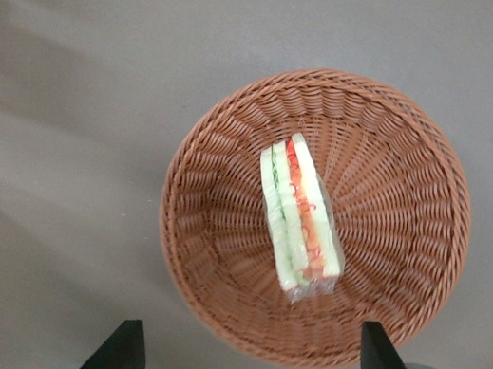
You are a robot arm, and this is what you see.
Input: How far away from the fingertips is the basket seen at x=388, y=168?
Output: 260 mm.
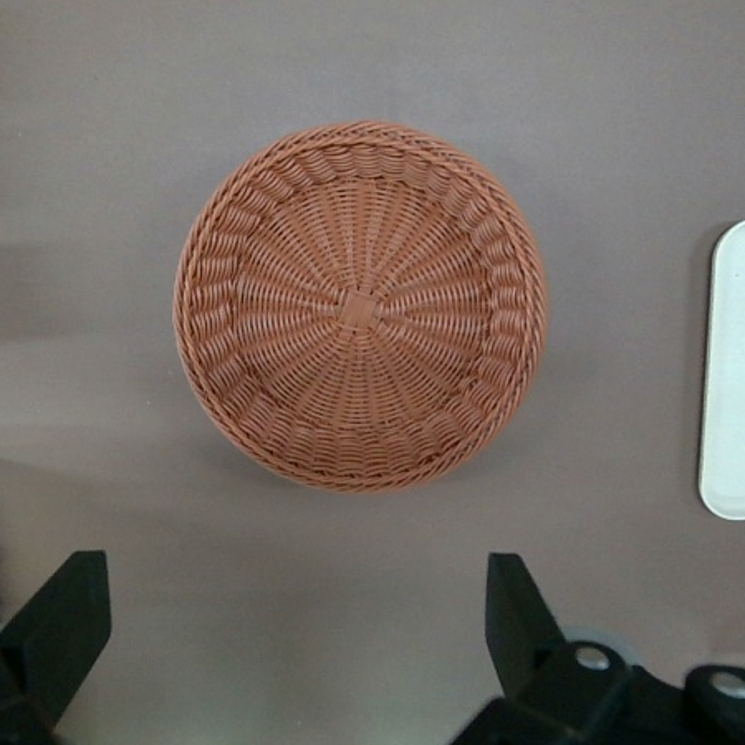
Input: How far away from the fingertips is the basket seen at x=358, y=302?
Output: 391 mm.
